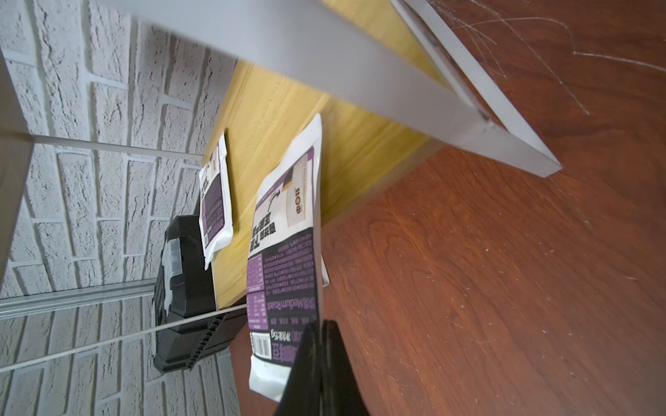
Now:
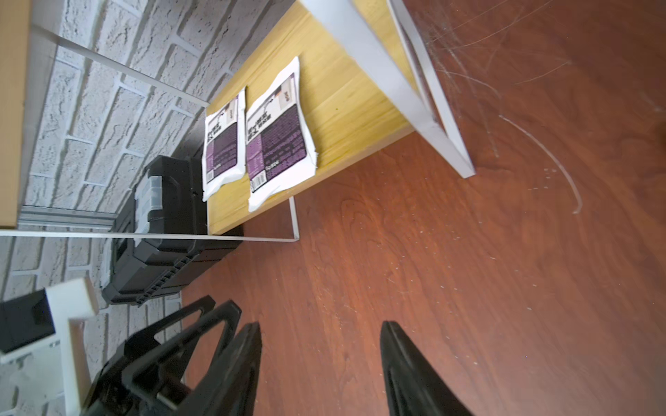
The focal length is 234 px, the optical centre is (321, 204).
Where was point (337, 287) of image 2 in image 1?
[385, 336]
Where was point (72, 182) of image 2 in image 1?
[114, 258]
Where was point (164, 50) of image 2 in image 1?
[157, 113]
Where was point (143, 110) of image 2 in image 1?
[156, 176]
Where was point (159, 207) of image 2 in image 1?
[179, 272]
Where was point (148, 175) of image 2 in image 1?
[167, 239]
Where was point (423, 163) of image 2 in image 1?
[465, 154]
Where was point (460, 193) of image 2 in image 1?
[537, 184]
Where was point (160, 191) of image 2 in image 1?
[179, 254]
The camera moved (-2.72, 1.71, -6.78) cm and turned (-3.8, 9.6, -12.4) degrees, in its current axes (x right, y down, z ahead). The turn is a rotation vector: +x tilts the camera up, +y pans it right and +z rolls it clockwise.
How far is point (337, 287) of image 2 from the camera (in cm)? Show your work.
Same point in image 1: (385, 336)
Lens distortion: small, but non-square pixels can throw off triangulation
Estimated depth ≈ 36.4 cm
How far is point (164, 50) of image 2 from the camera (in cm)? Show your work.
Same point in image 1: (157, 113)
Lens distortion: small, but non-square pixels can throw off triangulation
Estimated depth ≈ 40.6 cm
